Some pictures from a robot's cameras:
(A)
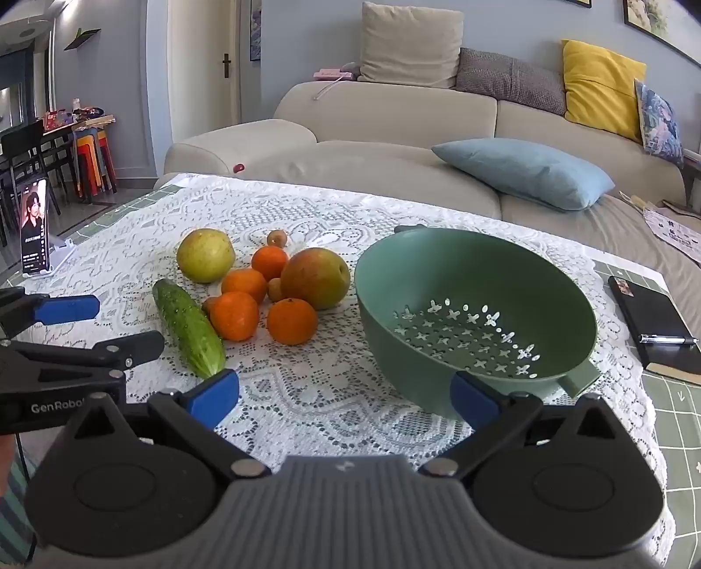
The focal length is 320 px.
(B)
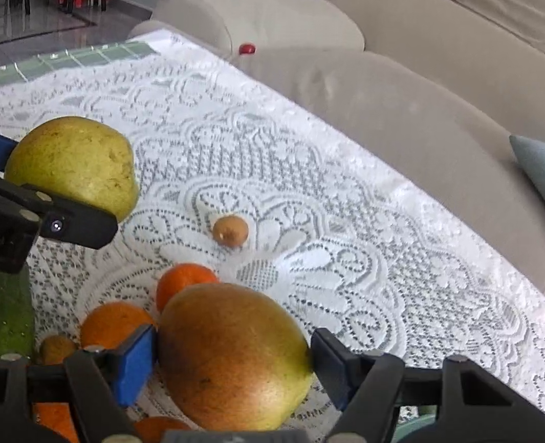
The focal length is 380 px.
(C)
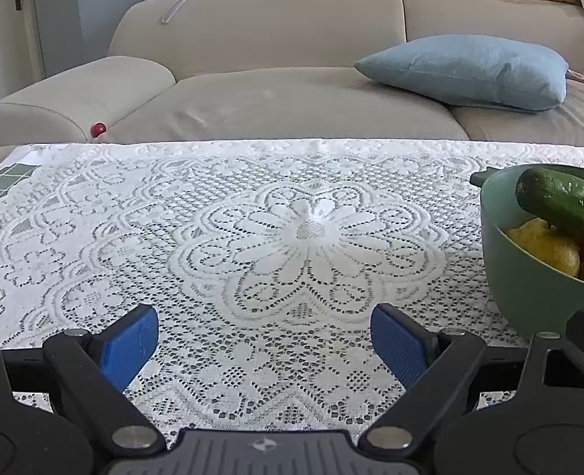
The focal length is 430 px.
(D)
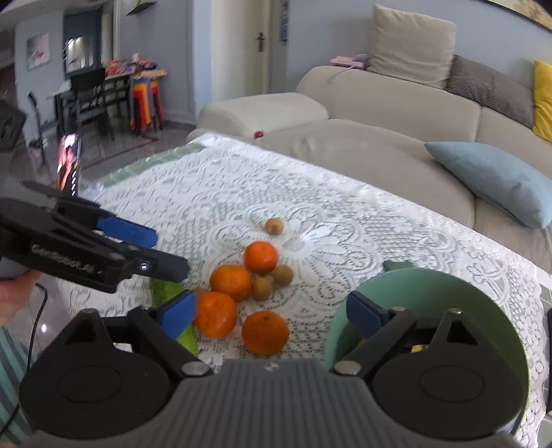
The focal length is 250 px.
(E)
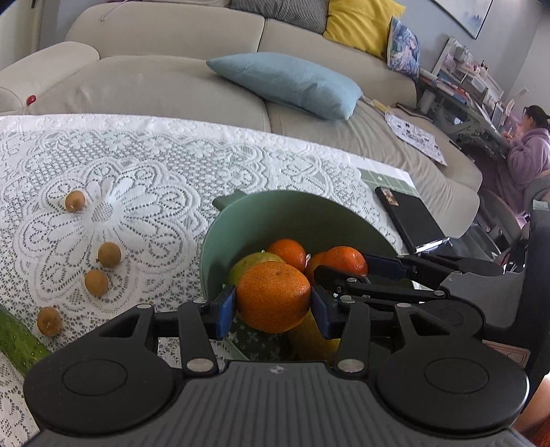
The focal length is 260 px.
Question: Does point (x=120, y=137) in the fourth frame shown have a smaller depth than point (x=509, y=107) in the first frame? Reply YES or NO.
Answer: NO

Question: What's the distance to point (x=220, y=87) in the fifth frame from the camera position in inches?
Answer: 25.1 inches

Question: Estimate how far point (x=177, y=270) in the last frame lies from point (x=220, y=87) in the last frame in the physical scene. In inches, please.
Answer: 23.4 inches

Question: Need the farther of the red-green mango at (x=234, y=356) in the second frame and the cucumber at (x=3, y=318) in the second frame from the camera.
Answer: The cucumber

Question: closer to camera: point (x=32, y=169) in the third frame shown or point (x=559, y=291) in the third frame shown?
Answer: Point (x=559, y=291) in the third frame shown

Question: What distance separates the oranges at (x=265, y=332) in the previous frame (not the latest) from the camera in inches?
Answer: 8.7 inches

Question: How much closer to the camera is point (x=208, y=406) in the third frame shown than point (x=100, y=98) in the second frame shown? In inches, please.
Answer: 7.8 inches

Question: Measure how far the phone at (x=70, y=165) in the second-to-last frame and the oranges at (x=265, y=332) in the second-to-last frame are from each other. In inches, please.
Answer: 18.7 inches

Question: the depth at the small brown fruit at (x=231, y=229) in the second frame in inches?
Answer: 11.7 inches

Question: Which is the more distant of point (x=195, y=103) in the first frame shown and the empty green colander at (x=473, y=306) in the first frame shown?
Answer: Point (x=195, y=103) in the first frame shown

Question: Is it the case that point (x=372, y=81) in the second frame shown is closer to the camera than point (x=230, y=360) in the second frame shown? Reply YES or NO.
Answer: NO

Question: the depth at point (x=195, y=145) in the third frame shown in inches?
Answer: 25.9 inches

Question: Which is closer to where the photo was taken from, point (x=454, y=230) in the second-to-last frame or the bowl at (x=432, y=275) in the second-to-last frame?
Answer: The bowl at (x=432, y=275) in the second-to-last frame

